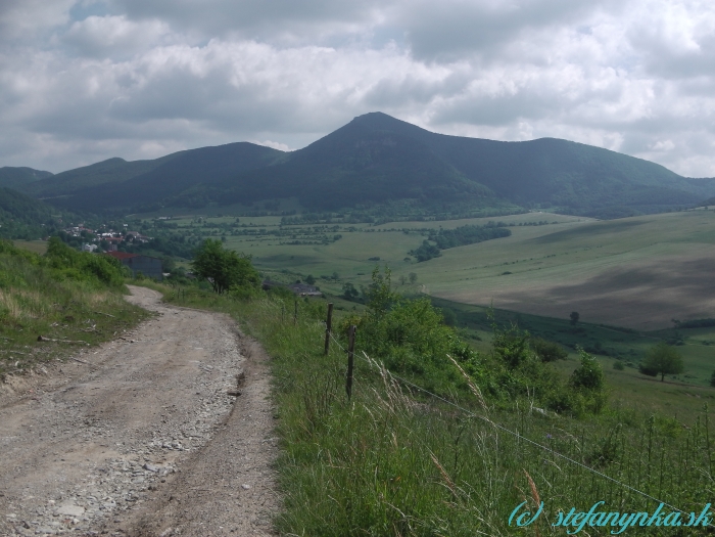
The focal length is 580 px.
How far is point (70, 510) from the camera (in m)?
5.246
